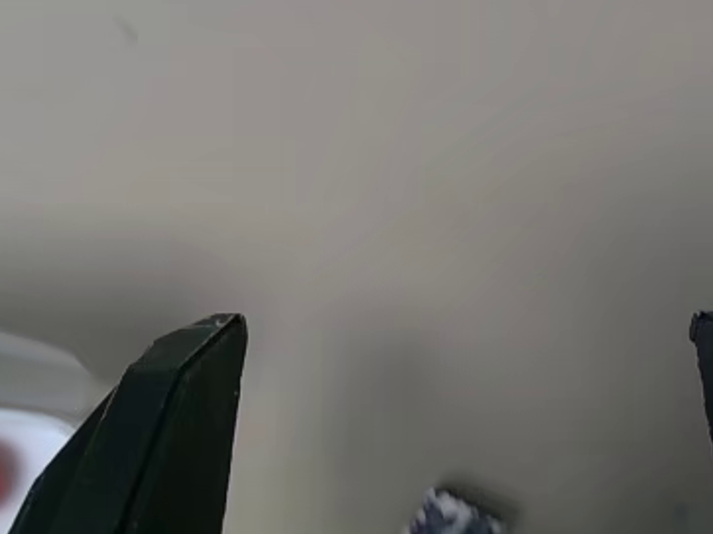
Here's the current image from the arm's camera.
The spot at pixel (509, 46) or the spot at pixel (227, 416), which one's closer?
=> The spot at pixel (227, 416).
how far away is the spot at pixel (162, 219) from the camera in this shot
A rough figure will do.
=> Roughly 7 inches.
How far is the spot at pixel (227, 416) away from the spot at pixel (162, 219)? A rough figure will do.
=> Roughly 3 inches.
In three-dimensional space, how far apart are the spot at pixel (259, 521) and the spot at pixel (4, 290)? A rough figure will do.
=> Roughly 3 inches.
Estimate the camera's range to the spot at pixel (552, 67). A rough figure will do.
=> Roughly 7 inches.
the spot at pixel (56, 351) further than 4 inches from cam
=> Yes.
